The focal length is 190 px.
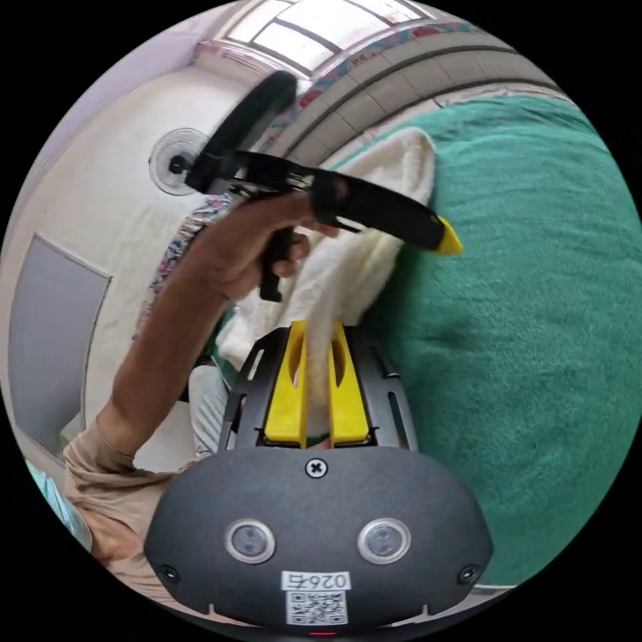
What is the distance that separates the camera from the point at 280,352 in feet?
0.31

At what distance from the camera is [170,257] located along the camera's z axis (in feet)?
3.38

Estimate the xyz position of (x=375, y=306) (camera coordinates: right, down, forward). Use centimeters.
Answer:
(5.3, -1.9, 19.2)

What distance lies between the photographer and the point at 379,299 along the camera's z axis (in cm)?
19.0

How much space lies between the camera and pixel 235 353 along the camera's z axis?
1.252 ft

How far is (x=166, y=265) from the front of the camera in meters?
1.02

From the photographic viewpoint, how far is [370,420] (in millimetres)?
64

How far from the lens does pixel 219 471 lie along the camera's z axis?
0.134 ft

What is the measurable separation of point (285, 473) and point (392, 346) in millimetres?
143

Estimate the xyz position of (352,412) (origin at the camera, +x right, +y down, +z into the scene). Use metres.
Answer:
(0.011, 0.033, 0.067)

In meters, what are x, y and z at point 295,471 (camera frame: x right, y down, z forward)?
(-0.008, 0.041, 0.043)

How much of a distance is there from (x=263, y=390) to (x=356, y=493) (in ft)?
0.17

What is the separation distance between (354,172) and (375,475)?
0.39 metres

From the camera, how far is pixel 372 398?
7.1cm

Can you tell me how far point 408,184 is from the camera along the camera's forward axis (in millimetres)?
174

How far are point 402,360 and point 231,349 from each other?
14.56 inches
